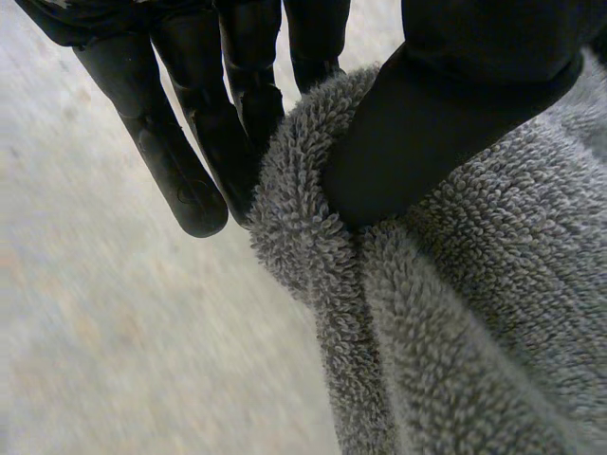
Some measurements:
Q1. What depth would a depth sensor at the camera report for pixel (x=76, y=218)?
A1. 0.584 meters

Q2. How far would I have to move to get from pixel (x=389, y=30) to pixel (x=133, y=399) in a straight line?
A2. 0.837 meters

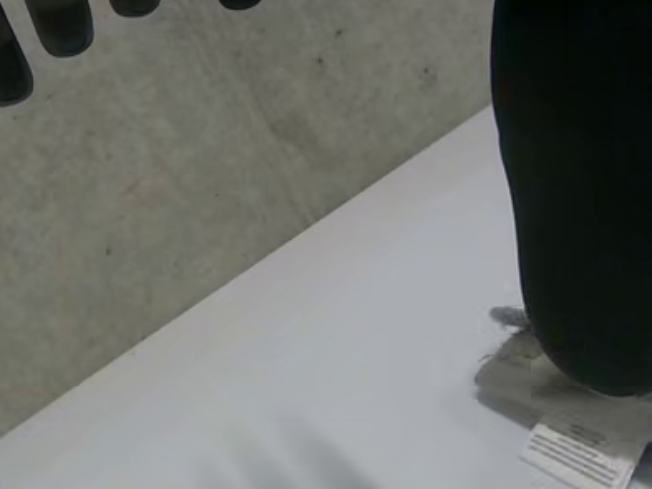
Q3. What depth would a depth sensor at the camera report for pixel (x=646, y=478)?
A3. 0.233 meters

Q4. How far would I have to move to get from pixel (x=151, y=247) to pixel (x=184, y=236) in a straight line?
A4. 0.038 meters

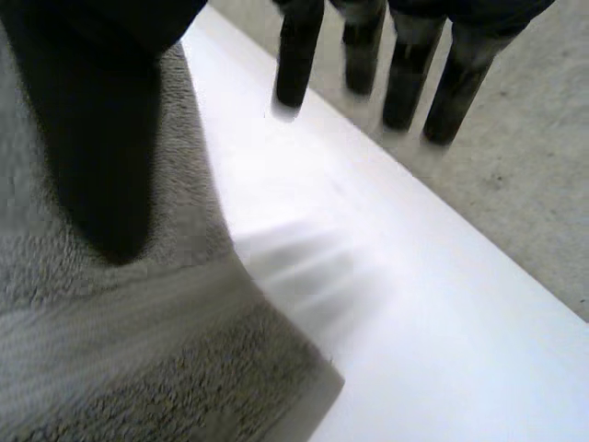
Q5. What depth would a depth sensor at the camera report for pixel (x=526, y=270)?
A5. 0.520 meters

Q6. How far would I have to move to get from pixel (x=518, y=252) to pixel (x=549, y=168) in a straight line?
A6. 0.124 meters

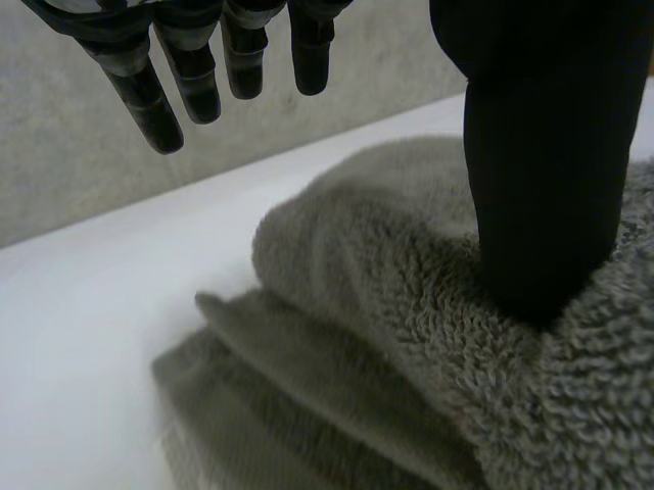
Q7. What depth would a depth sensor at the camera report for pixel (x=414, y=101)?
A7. 0.791 meters

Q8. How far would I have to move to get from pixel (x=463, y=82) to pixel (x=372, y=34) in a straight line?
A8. 0.253 meters

